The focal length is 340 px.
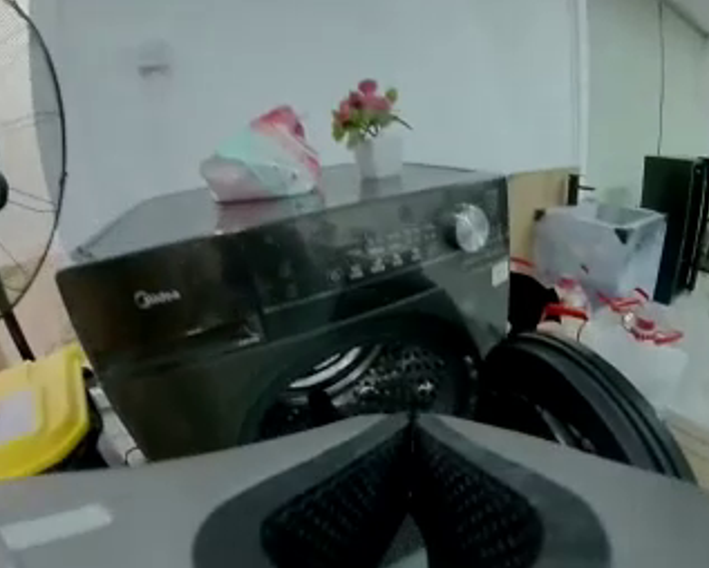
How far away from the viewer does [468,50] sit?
110.9 cm

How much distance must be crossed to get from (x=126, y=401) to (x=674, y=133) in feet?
13.38

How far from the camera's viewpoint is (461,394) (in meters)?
0.56

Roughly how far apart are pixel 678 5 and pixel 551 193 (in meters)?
3.03

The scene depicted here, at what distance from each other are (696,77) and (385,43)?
13.105 feet

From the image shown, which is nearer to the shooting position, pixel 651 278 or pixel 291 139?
pixel 291 139

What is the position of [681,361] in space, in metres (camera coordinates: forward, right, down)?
(0.641, 0.854, 0.233)

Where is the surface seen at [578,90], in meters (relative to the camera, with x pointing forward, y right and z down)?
(1.362, 1.162, -1.031)

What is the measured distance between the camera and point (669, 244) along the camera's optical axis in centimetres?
159.0

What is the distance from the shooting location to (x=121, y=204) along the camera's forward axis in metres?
0.92

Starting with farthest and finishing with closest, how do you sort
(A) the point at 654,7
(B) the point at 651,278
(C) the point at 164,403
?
(A) the point at 654,7 > (B) the point at 651,278 > (C) the point at 164,403

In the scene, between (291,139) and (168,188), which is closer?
(291,139)

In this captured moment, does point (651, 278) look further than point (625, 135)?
No

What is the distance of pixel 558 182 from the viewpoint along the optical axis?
4.927 feet

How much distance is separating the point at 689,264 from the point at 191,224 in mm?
2809

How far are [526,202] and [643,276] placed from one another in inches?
26.84

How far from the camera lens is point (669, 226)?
156.9 centimetres

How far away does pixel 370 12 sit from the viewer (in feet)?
3.10

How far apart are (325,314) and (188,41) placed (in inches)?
38.03

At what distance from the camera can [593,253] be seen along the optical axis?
122.1 centimetres

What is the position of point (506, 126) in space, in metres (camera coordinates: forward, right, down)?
(1.296, 0.663, -0.705)

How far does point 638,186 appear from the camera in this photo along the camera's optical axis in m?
2.11

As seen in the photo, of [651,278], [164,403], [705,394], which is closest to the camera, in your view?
[164,403]
